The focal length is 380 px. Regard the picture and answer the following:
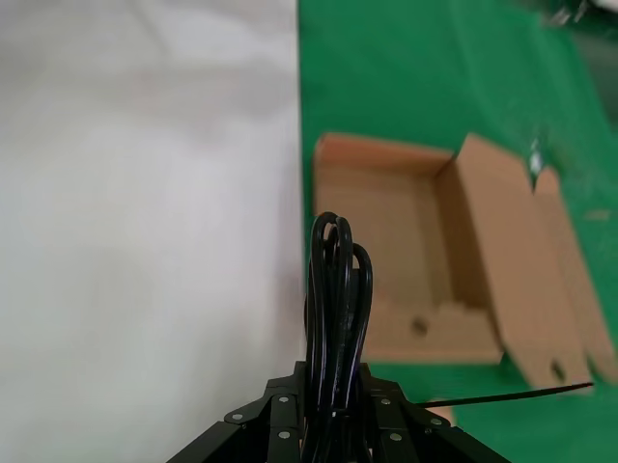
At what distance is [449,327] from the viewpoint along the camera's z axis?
376mm

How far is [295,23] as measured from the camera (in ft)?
1.91

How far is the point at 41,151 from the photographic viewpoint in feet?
1.24

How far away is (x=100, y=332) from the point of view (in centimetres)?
32.5

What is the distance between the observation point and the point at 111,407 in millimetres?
304

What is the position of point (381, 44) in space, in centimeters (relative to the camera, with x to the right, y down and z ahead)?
(11.5, -30.9, 61.3)

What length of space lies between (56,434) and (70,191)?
21.7 cm

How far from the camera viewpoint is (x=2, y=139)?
37.2 cm

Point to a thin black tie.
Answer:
[511, 394]

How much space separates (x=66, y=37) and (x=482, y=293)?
0.57 meters

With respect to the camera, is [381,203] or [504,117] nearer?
[381,203]

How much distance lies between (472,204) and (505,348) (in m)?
0.17

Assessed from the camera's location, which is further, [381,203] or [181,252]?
[381,203]

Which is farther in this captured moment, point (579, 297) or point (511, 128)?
point (511, 128)

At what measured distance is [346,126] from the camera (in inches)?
20.38

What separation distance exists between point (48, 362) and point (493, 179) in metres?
0.53

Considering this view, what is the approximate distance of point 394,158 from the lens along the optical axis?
47.9cm

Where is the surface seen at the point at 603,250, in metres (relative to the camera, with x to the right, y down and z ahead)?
(0.431, 0.024, 0.552)
